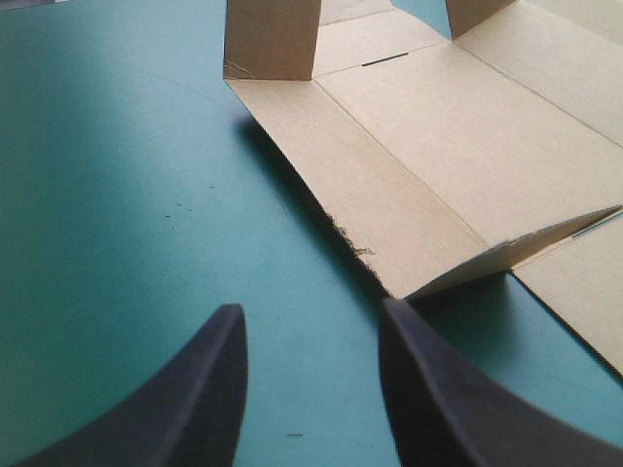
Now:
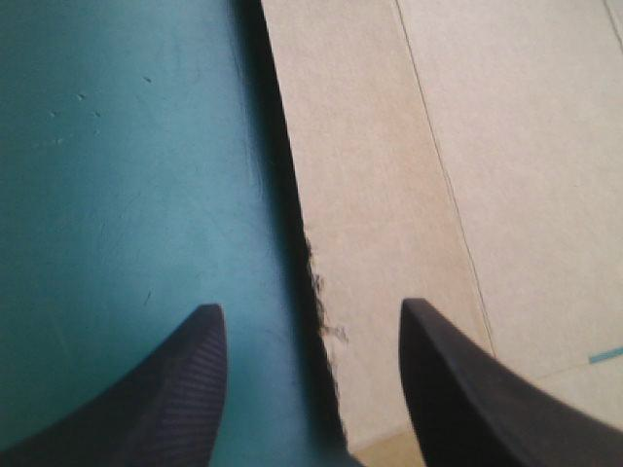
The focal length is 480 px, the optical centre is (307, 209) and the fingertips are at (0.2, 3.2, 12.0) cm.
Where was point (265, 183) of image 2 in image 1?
[296, 210]
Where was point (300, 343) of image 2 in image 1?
[349, 275]
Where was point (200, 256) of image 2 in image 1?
[271, 255]
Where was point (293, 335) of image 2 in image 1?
[346, 277]
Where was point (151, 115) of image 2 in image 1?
[219, 201]
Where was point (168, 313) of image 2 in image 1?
[263, 288]
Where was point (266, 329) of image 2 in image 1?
[327, 280]
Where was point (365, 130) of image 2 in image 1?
[344, 160]
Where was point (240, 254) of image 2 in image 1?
[295, 248]
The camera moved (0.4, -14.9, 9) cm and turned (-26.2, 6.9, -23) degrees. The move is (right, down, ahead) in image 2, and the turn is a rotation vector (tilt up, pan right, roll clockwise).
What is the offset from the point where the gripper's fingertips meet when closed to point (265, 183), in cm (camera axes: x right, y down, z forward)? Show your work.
In image 1: (296, 210)
Lens distortion: small
Corrected for the turn = (296, 210) rotated by (26.2, -6.9, 23) degrees = (282, -39)
Shift in y = -39 − 183 = -222 px
Pixels from centre = -39 − 209 = -248 px
Depth = (focal length × move down − pixels from centre × move ahead) / shift = (480 × (-14.9) − (-248) × 9) / (-222) = (-7152 − (-2232)) / (-222) = -4920 / (-222) = 22.2 cm
Right of the camera = (x − centre x) × depth / focal length = (265 − 307) × 22.2 / 480 = -1.9 cm
Down from the camera = (y − centre y) × depth / focal length = (183 − 209) × 22.2 / 480 = -1.2 cm
Offset = (right, down, depth) − fingertips = (-1.9, -1.2, 22.2) − (0.2, 3.2, 12.0) = (-2.1, -4.4, 10.2) cm
If I closed now, would that point be between the fingertips? no
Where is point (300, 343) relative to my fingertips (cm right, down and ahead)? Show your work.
In image 1: (349, 275)
Lens distortion: small
Corrected for the turn = (349, 275) rotated by (26.2, -6.9, 23) degrees = (307, 56)
Shift in y = 56 − 343 = -287 px
Pixels from centre = 56 − 209 = -153 px
Depth = (focal length × move down − pixels from centre × move ahead) / shift = (480 × (-14.9) − (-153) × 9) / (-287) = (-7152 − (-1377)) / (-287) = -5775 / (-287) = 20.1 cm
Right of the camera = (x − centre x) × depth / focal length = (300 − 307) × 20.1 / 480 = -0.3 cm
Down from the camera = (y − centre y) × depth / focal length = (343 − 209) × 20.1 / 480 = 5.6 cm
Offset = (right, down, depth) − fingertips = (-0.3, 5.6, 20.1) − (0.2, 3.2, 12.0) = (-0.5, 2.4, 8.1) cm
If I closed now, would that point be between the fingertips? no
